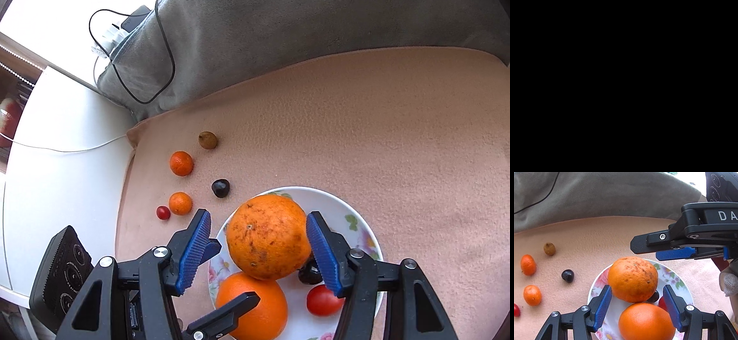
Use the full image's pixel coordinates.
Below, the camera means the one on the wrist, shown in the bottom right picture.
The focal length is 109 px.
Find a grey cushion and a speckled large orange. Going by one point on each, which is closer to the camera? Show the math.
Grey cushion: pixel (590, 187), depth ≈ 19.3 cm
Speckled large orange: pixel (633, 279), depth ≈ 13.1 cm
Compare the depths: 13.1 < 19.3
Answer: speckled large orange
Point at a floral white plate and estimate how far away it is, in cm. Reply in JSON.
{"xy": [682, 291], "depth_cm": 19.1}
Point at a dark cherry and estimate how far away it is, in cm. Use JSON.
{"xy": [567, 276], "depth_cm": 15.7}
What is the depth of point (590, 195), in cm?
20.8
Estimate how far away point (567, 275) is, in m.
0.156
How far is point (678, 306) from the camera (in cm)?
8.0
